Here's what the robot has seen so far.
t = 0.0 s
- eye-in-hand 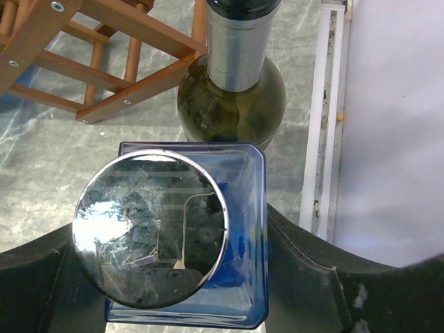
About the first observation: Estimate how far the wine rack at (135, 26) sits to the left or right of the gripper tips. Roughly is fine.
4 cm to the left to line up with the wine rack at (135, 26).
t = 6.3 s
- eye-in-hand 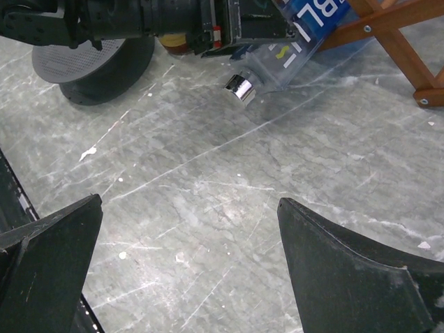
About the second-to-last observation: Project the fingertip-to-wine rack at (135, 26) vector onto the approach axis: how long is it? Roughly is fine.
12 cm more.
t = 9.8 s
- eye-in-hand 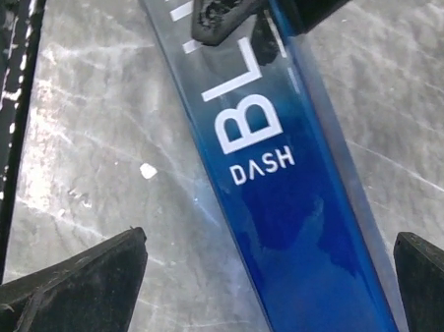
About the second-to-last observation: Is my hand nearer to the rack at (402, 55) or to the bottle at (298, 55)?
The bottle — that one's closer.
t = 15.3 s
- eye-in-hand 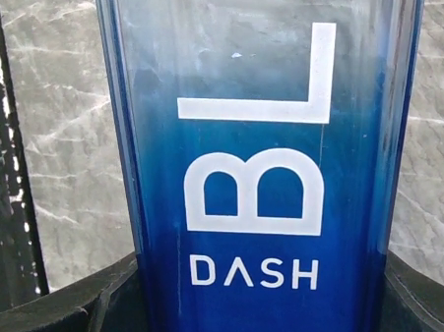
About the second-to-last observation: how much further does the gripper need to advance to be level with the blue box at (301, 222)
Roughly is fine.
About 3 cm.
